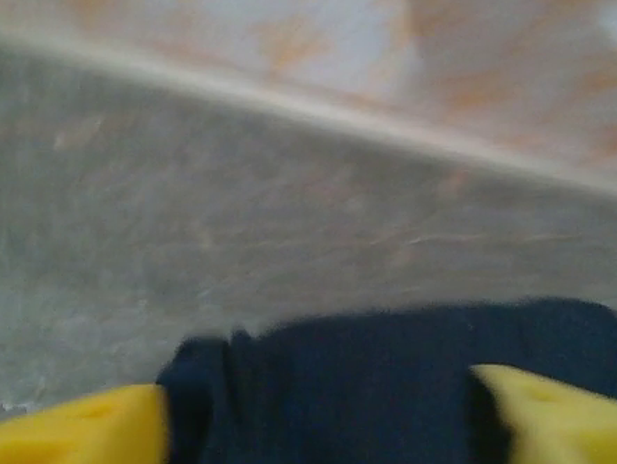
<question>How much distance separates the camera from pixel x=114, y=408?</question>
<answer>roughly 8.1cm</answer>
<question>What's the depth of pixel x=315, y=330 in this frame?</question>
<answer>roughly 35.8cm</answer>
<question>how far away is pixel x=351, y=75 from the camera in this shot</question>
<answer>roughly 40.2cm</answer>
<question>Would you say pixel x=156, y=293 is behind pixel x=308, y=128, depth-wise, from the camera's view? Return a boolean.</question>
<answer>false</answer>
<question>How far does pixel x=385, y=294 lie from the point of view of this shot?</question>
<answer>roughly 38.4cm</answer>
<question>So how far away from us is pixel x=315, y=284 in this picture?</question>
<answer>roughly 37.3cm</answer>
